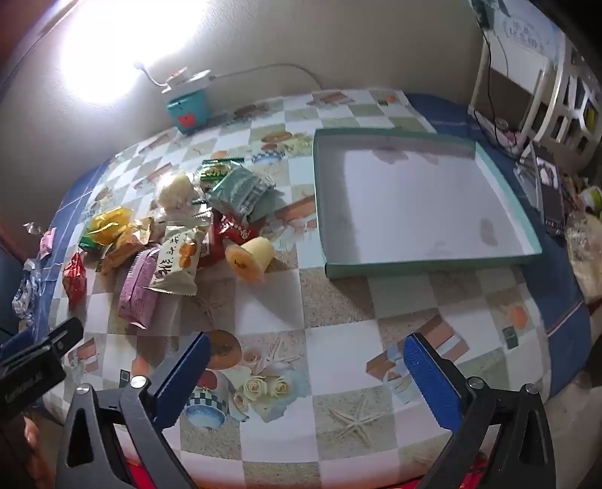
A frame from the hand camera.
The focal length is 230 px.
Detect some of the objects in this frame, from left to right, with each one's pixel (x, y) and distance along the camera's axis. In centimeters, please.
- pink snack package: [137, 302]; 19.7 cm
- teal container: [189, 112]; 38.2 cm
- green snack package: [212, 172]; 28.6 cm
- red wrapped candy: [213, 250]; 23.2 cm
- red wrapped candy: [230, 229]; 24.4 cm
- green snack package: [237, 194]; 25.2 cm
- shallow white box: [392, 201]; 26.5 cm

